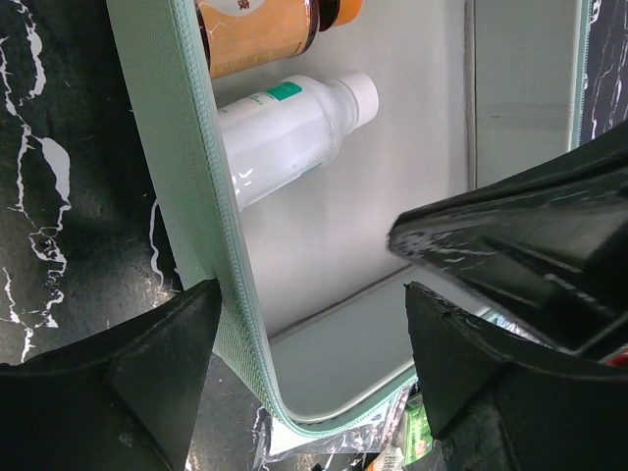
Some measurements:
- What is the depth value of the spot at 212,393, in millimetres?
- ~228 millimetres
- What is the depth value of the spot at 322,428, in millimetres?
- ~160 millimetres
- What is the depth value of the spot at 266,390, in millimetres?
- ~140 millimetres
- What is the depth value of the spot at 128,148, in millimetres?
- ~177 millimetres
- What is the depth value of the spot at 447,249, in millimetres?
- ~147 millimetres
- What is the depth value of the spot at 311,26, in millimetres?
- ~165 millimetres
